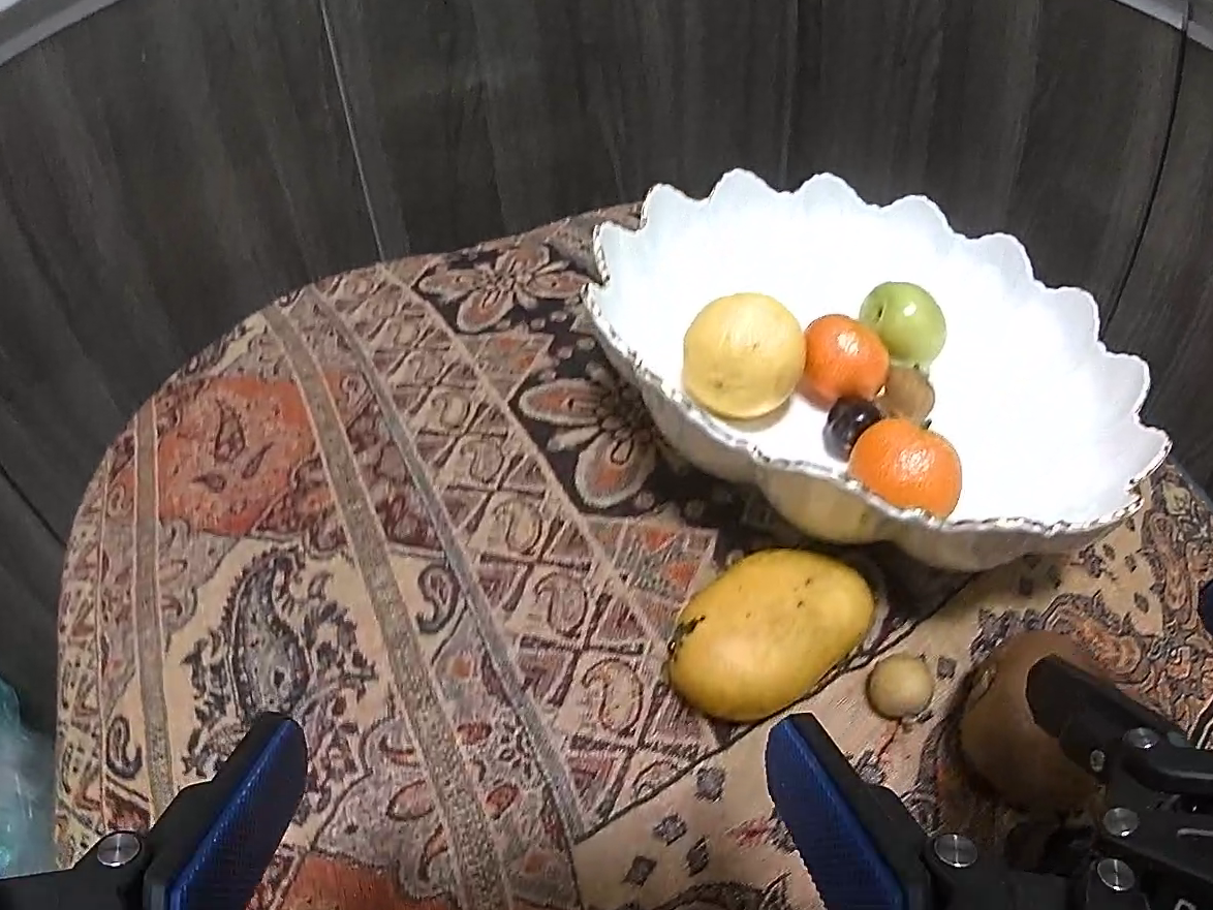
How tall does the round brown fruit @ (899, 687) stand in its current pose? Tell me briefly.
It stands 0.018 m high.
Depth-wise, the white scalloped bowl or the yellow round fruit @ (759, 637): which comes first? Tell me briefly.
I'd say the yellow round fruit.
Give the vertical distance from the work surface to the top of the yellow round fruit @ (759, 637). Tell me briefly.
Its top is 0.032 m up.
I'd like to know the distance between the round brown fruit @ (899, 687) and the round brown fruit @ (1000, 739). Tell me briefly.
Estimated: 0.040 m.
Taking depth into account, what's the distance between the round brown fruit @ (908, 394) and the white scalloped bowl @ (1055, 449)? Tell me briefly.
Somewhere around 0.087 m.
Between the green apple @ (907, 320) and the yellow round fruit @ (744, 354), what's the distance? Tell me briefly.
They're about 0.105 m apart.
